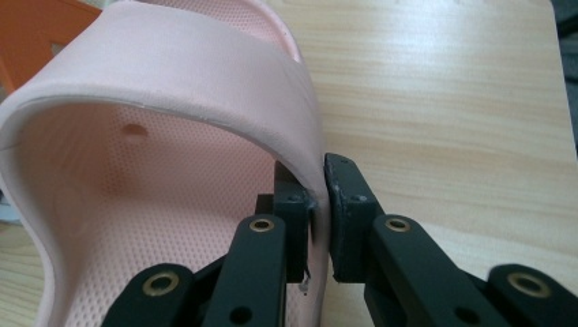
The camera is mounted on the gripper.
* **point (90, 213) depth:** 13 cm
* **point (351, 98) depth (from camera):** 20 cm
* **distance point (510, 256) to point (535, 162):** 6 cm
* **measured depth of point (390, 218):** 7 cm
